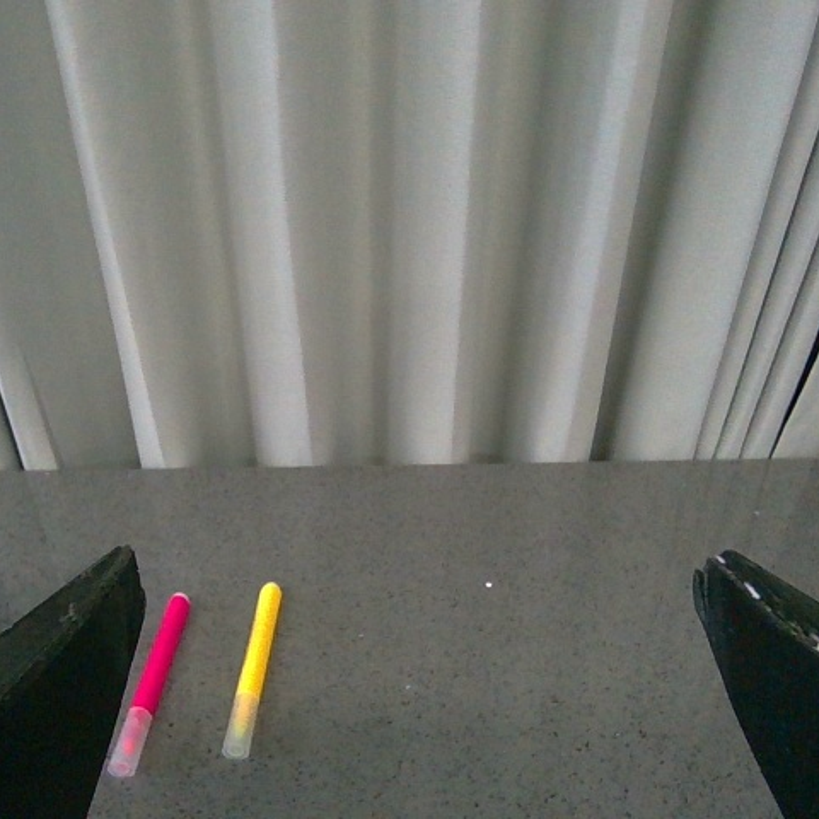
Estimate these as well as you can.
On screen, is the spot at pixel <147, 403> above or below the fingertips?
above
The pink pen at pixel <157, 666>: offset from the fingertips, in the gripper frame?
left: 13.5 centimetres, down: 28.7 centimetres, forward: 22.1 centimetres
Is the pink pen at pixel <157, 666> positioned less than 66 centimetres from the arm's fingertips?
yes
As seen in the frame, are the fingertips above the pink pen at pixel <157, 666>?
yes
